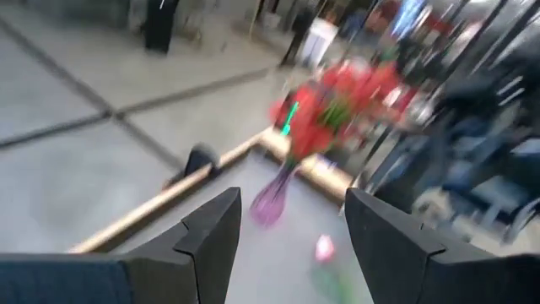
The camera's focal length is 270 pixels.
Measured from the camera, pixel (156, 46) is 3.01 metres away.
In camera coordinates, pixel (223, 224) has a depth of 0.08 metres.
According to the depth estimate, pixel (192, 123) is 2.29 metres from the camera.
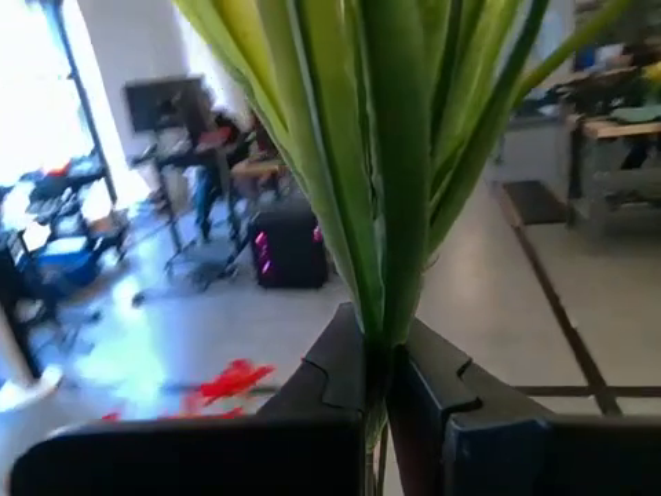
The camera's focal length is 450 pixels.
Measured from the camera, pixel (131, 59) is 4.50 metres away.
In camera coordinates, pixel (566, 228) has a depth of 3.40 metres.
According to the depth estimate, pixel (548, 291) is 2.59 metres from the camera.
